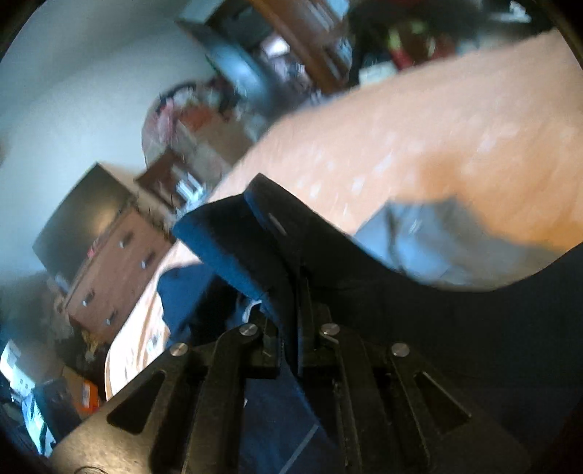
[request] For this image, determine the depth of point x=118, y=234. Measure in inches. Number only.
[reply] 40.3
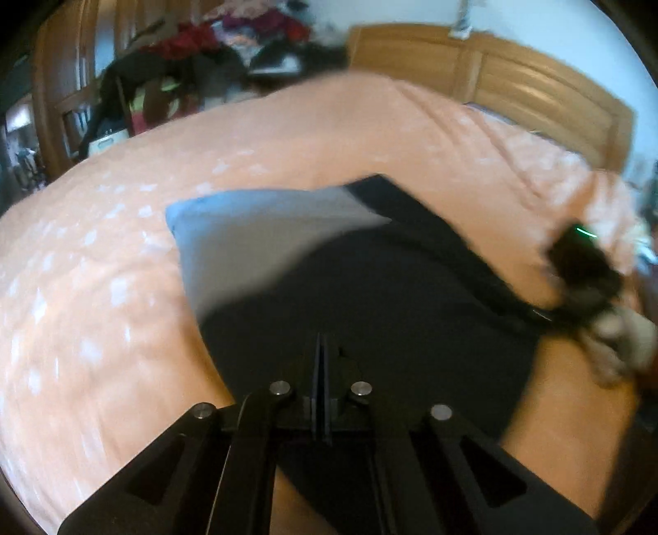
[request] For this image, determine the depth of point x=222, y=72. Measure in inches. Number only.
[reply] 35.1
